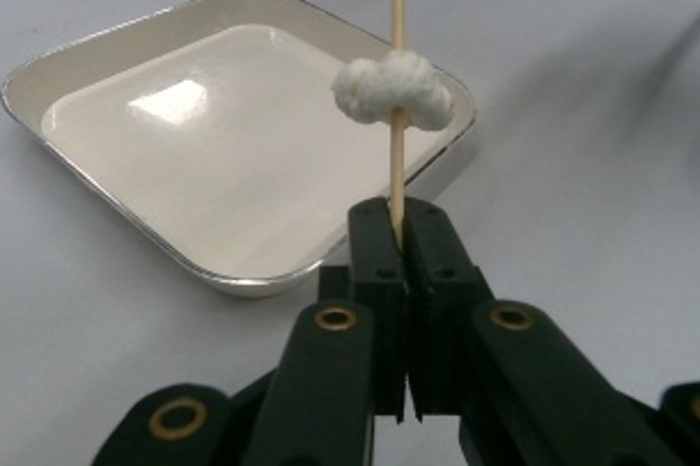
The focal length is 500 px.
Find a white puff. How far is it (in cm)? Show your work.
Location: (391, 83)
Opposite edges: (392, 51), (392, 113)
Apparent size = 113 - 51 = 62 px
Real size ≈ 1.3 cm
Distance from the camera = focal length · real size / apparent size = 500 · 1.3 / 62 = 10.5 cm
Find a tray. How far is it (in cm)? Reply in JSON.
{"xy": [182, 109], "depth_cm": 21.6}
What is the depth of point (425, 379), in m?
0.078
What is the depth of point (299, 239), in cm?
17.6
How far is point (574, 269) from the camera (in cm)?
18.5
